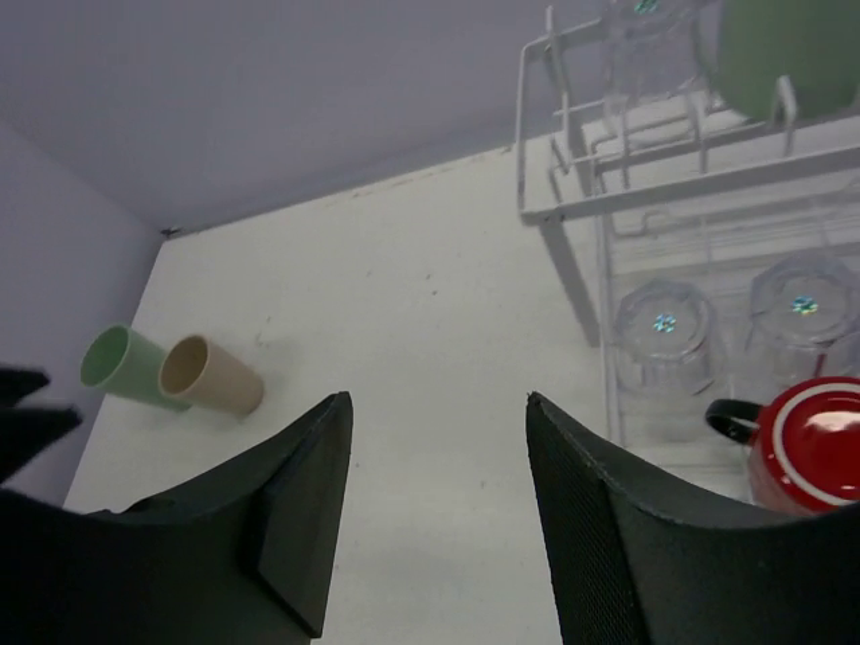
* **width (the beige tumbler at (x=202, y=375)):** 7.0 cm.
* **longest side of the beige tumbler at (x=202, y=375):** 11.8 cm.
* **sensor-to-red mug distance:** 29.1 cm.
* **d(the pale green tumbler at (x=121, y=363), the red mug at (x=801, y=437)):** 65.9 cm.
